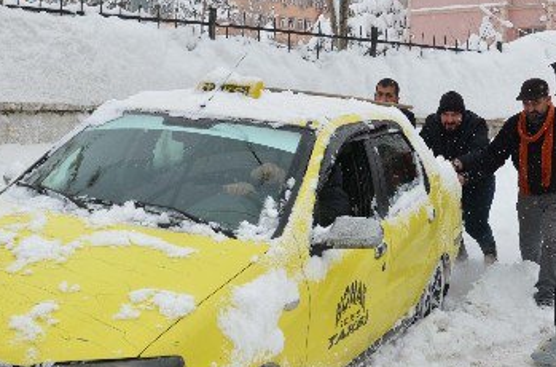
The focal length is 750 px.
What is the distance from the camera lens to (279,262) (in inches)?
129

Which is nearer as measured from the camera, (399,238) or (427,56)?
(399,238)

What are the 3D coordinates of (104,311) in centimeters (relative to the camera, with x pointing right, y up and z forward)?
(-63, -46, 267)

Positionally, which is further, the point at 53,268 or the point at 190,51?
the point at 190,51

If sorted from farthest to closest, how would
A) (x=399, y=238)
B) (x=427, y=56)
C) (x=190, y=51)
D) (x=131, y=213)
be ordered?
(x=427, y=56) > (x=190, y=51) > (x=399, y=238) > (x=131, y=213)

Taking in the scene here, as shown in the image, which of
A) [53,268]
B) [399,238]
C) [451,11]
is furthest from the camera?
[451,11]

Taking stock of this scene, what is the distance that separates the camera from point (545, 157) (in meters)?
6.06

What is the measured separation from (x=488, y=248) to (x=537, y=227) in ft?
2.41

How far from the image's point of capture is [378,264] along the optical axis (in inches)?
162

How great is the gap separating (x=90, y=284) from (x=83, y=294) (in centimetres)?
8

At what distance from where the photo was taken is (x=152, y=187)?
3.74m

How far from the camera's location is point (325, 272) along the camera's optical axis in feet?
11.6

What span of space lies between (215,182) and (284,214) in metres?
0.42

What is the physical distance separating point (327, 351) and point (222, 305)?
0.91 m

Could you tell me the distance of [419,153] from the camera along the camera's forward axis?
17.4 ft

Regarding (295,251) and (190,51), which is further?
(190,51)

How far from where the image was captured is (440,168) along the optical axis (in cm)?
568

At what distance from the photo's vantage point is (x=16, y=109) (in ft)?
29.4

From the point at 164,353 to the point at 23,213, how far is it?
140 cm

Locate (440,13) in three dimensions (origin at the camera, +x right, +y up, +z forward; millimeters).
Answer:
(8498, 8867, 40664)

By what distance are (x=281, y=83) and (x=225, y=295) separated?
10.6m

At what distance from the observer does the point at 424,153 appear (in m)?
5.41

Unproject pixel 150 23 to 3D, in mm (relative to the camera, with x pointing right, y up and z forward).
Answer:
(-2000, 2500, 11906)
